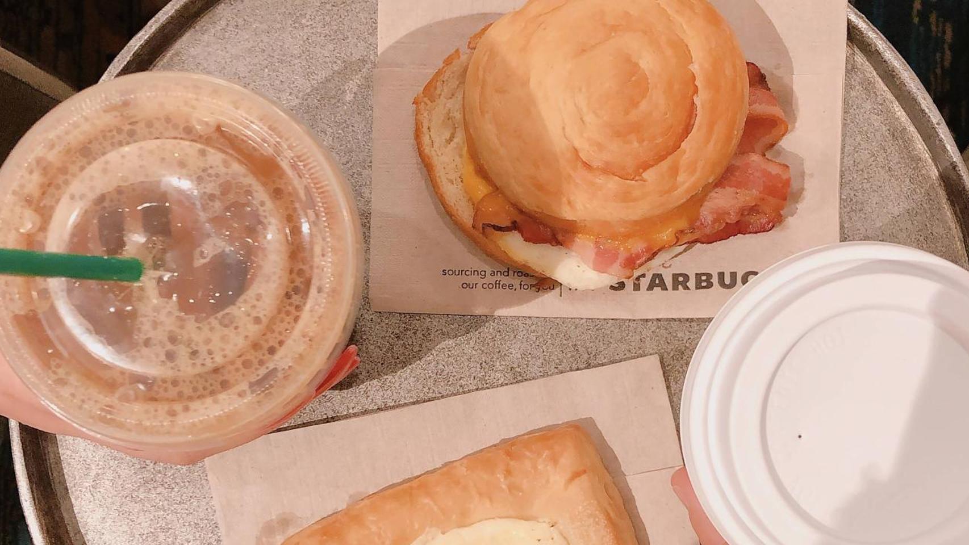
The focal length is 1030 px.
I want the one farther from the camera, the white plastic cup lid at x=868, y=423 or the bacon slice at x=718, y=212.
bacon slice

